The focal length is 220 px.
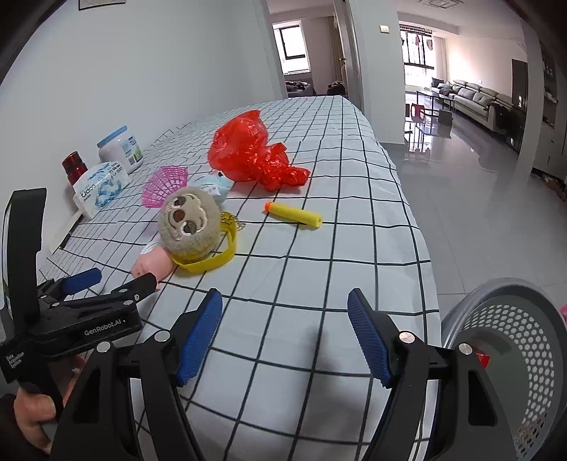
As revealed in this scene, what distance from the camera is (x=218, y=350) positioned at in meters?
0.143

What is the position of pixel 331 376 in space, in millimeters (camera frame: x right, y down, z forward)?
(30, 85, 118)

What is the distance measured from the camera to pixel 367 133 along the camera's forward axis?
0.400 metres

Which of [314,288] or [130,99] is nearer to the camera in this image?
[314,288]

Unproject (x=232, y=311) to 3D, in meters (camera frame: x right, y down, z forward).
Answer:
(-0.041, 0.056, 0.165)

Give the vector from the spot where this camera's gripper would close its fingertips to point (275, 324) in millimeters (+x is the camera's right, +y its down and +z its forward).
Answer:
(-8, 24, 23)

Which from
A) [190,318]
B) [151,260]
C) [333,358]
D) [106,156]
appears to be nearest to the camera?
[190,318]

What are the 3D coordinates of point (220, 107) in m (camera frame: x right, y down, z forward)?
(-0.456, -0.959, 1.296)

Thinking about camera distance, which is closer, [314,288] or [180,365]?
[180,365]

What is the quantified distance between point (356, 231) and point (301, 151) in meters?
0.215

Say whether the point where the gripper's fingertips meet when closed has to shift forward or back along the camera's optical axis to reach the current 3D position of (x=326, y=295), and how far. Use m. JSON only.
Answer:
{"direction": "forward", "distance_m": 0.032}

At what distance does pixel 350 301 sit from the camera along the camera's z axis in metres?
0.116

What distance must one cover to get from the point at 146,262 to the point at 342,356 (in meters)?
0.190

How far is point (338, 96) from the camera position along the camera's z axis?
2.512 feet

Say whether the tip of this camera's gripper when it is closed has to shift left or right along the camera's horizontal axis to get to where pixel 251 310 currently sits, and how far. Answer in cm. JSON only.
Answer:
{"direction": "left", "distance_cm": 2.7}

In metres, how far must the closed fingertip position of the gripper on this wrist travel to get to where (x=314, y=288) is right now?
0.045

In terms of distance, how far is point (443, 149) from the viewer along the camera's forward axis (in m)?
1.847

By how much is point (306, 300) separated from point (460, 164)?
8.095 feet

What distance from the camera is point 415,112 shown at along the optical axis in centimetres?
288.1

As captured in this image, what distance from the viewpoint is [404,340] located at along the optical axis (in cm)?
6.9

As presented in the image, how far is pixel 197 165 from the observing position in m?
0.414

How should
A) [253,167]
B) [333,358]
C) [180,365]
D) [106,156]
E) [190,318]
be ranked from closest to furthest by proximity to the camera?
[180,365] < [190,318] < [333,358] < [253,167] < [106,156]

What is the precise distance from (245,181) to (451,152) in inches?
104.00

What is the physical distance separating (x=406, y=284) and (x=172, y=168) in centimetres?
29.2

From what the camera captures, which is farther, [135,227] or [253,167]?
[135,227]

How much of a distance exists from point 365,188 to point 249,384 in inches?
9.37

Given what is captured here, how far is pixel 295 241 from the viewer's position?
20.7 centimetres
